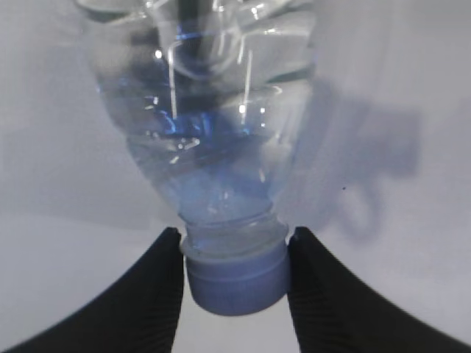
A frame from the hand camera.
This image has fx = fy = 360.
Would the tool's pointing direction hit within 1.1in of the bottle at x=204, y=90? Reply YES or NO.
NO.
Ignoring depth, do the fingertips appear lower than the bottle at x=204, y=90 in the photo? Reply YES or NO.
YES.
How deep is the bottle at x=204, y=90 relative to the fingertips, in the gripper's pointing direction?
Roughly 2.5cm.
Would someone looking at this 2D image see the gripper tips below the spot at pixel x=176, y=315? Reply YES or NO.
NO.
